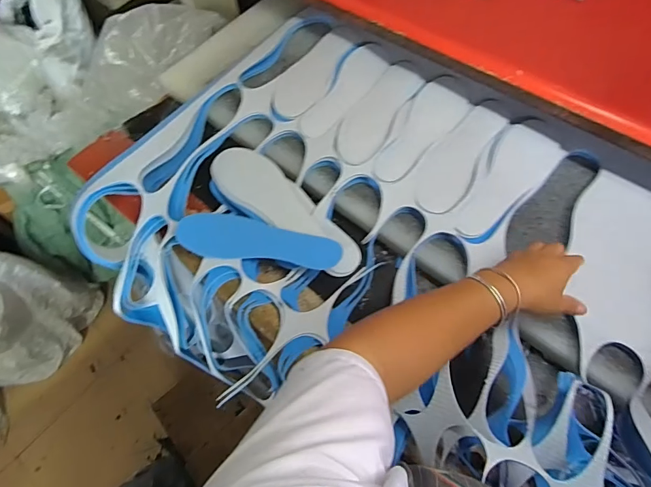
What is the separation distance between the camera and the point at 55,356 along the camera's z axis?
1494 millimetres

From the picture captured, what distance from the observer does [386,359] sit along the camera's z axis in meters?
0.371

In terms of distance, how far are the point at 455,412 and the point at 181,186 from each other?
0.520m

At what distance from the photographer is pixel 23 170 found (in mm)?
1233

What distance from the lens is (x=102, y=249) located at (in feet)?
2.164

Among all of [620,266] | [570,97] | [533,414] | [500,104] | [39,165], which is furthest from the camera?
[39,165]

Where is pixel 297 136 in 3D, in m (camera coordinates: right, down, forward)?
(-0.049, -0.184, 0.703)

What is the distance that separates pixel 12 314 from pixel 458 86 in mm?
1570

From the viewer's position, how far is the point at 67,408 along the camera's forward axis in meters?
1.416

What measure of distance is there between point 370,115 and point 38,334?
1506 mm

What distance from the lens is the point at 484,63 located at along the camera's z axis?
0.671m

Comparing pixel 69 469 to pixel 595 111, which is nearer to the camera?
pixel 595 111

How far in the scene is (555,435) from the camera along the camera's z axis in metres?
0.404

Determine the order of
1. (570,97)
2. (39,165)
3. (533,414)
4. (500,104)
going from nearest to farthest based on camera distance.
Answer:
(533,414) < (570,97) < (500,104) < (39,165)

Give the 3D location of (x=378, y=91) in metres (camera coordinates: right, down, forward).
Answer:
(0.094, -0.271, 0.729)

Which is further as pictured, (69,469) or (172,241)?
(69,469)

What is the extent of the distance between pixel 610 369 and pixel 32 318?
67.83 inches

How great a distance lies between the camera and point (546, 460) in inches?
16.21

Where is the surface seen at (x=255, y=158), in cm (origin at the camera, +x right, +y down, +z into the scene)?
(-11.9, -14.3, 68.3)

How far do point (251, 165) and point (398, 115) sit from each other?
0.267 meters

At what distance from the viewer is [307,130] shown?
27.64 inches

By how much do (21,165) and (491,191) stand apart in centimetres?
134.2

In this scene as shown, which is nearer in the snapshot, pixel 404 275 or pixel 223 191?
pixel 404 275
